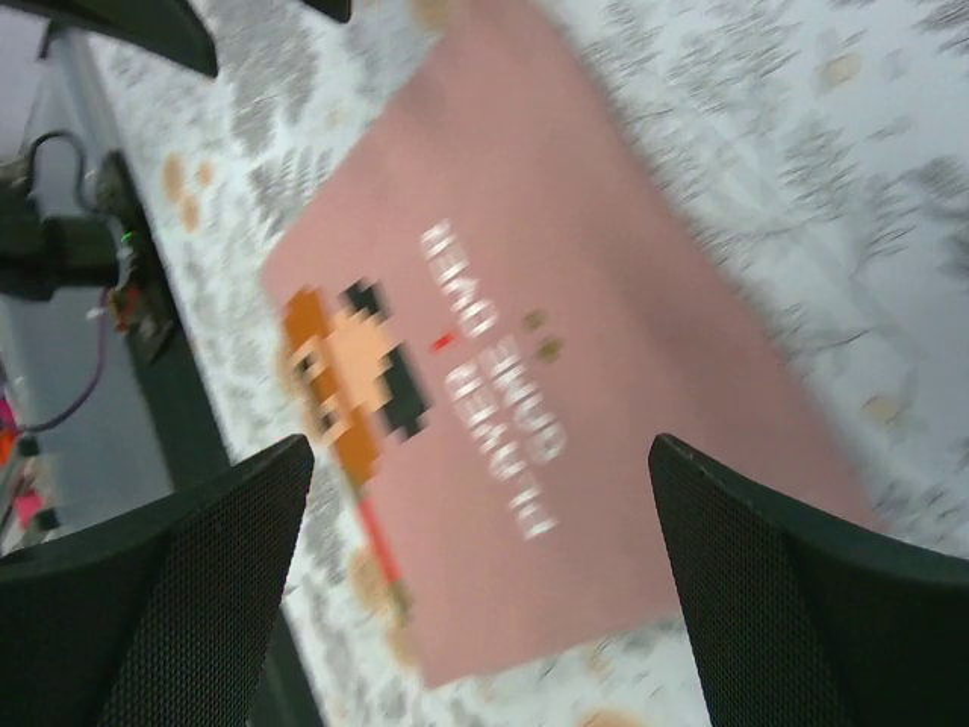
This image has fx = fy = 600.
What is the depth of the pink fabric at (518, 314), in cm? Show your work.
Actual span ≈ 24.8 cm
Edge pixels: (412, 82), (656, 615)
Span in pixels = √((656 − 412)² + (615 − 82)²) = 586 px
Depth = focal length × actual span / span in pixels = 600 × 24.8 / 586 = 25.4 cm
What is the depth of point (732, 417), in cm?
20.7
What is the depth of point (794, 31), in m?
0.19
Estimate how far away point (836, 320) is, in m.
0.19
